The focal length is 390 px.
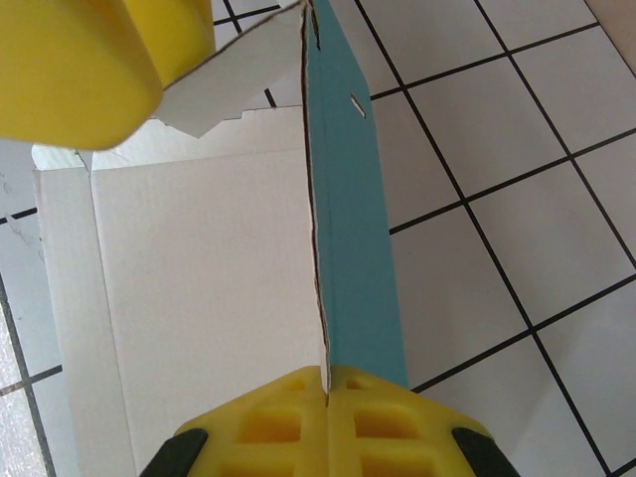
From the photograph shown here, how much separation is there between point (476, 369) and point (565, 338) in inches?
2.74

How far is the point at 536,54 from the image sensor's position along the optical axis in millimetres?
324

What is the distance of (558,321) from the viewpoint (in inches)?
10.58

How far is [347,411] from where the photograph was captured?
69mm

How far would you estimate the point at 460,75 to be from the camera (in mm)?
310

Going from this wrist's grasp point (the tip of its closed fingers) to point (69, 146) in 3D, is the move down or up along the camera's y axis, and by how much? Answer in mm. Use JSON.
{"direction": "up", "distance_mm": 49}

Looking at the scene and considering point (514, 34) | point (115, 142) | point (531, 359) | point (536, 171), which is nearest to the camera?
point (115, 142)

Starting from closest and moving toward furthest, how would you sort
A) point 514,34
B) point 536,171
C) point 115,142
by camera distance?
point 115,142
point 536,171
point 514,34

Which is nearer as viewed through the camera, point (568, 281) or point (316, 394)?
point (316, 394)

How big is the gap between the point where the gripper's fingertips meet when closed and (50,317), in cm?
21.4

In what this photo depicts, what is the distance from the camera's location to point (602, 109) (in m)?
0.318

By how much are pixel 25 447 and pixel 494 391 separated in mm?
279

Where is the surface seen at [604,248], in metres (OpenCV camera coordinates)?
(0.212, 0.005, 0.286)

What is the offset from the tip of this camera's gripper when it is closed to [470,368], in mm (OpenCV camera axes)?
(97, 47, 161)

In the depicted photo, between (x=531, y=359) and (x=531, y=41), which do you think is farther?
(x=531, y=41)

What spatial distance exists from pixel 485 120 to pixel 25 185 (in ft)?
1.075

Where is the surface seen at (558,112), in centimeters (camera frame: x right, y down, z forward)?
(19.4, -10.4, 31.2)

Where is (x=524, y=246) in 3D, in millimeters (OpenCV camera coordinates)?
(148, 3, 280)

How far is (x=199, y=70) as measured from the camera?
0.085 metres

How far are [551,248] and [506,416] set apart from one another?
12.2cm

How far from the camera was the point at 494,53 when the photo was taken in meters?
0.319

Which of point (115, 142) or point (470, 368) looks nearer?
point (115, 142)

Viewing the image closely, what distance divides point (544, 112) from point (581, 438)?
0.239 meters

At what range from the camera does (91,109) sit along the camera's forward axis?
55mm

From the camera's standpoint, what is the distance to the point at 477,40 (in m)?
0.321

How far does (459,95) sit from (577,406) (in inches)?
9.30

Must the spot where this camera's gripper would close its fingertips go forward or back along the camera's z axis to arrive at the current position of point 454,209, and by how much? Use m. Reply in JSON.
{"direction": "forward", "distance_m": 0.188}
